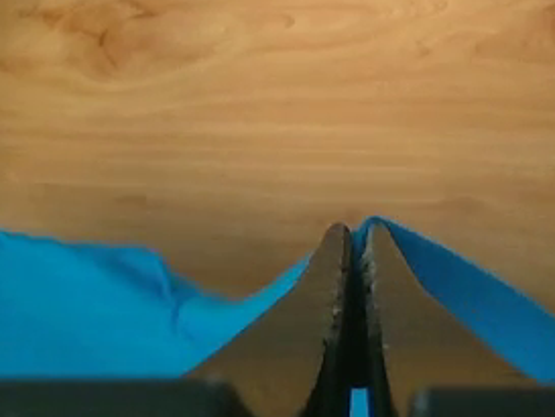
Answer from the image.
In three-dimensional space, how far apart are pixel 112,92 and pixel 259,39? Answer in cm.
about 11.3 centimeters
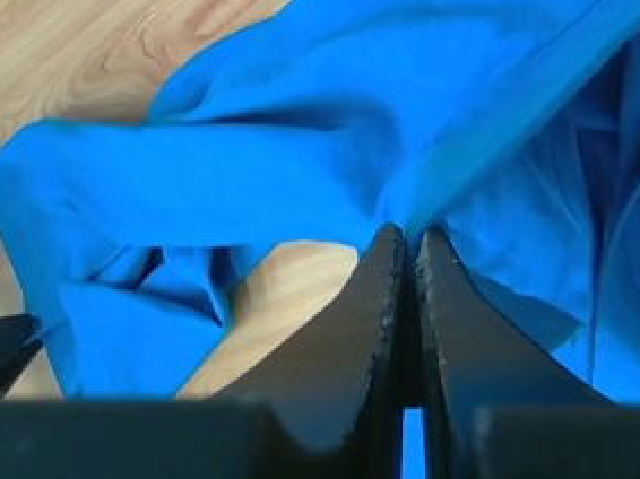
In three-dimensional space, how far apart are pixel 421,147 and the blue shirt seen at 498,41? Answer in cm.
about 5.6 centimeters
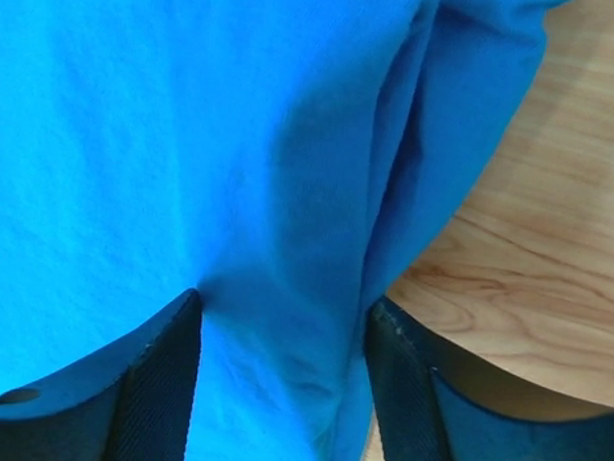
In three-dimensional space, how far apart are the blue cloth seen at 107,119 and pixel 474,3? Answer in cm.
about 9.8 centimeters
